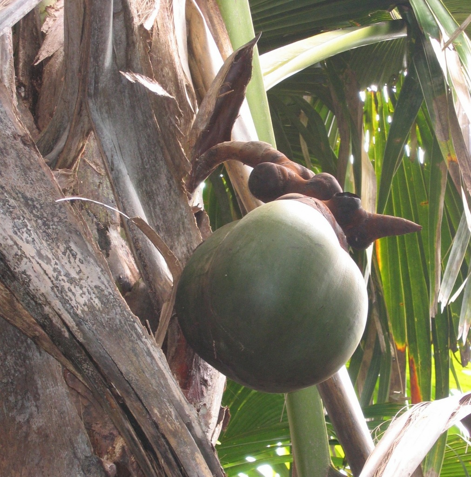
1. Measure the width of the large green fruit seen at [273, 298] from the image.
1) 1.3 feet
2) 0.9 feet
2
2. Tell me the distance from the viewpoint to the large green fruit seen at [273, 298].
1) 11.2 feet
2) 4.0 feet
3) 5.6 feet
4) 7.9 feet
2
